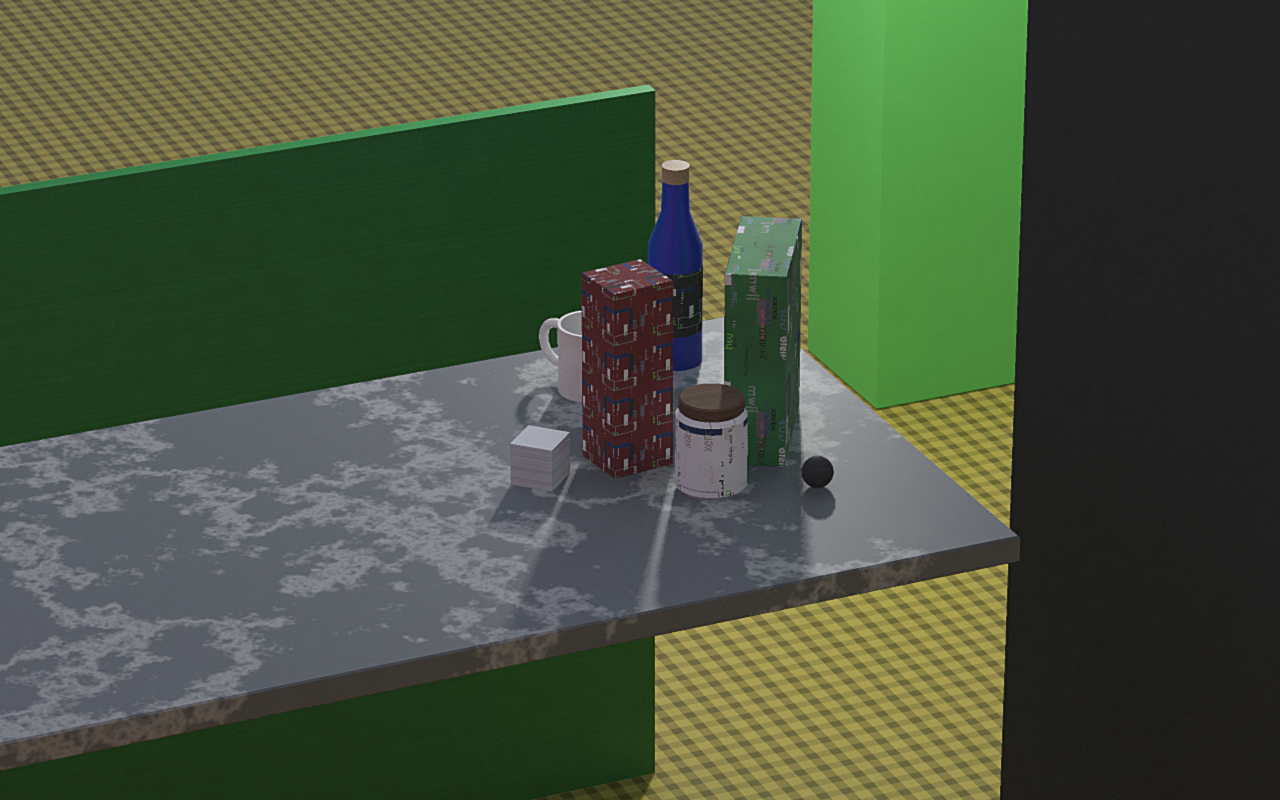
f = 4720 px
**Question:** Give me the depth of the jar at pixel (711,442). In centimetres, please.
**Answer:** 484

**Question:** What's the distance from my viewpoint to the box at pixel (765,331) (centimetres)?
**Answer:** 489

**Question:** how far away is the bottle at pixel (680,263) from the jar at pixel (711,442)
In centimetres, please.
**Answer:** 34

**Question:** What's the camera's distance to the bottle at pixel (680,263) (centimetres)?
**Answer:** 512

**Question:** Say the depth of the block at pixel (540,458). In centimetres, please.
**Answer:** 489

